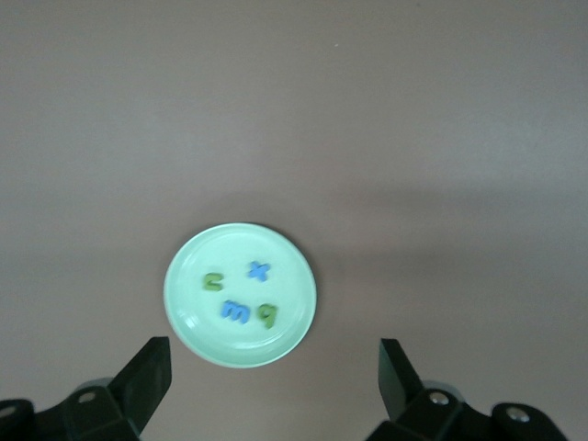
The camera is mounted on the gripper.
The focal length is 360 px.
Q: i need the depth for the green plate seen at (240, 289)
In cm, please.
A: That's 49.0 cm.
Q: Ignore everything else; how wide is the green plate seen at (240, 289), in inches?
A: Maybe 7.9 in.
